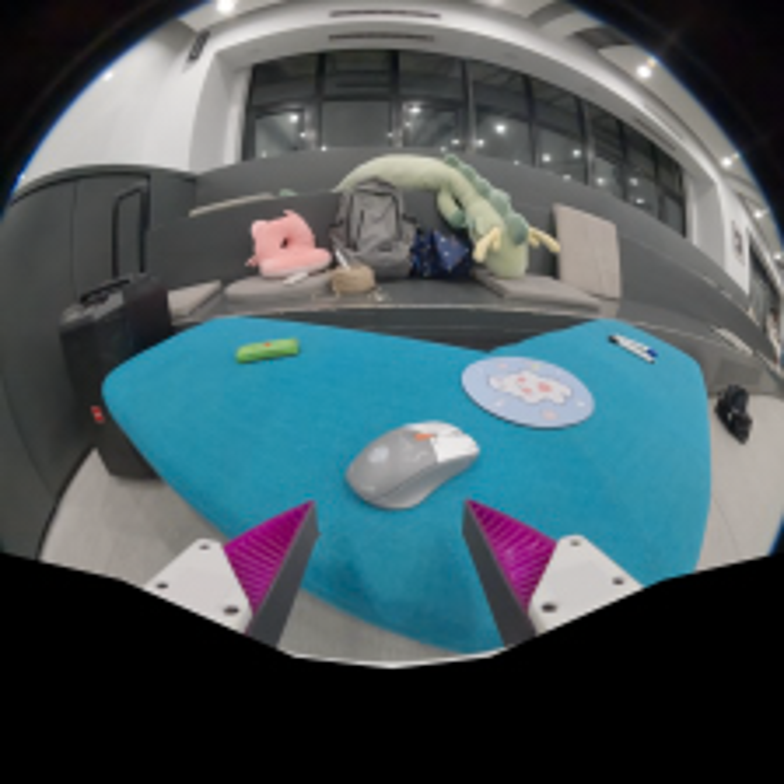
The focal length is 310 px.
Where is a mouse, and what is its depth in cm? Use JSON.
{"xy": [397, 470], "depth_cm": 23.8}
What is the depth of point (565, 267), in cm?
125.9
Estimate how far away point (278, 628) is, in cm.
7.5
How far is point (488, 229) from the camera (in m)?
0.973
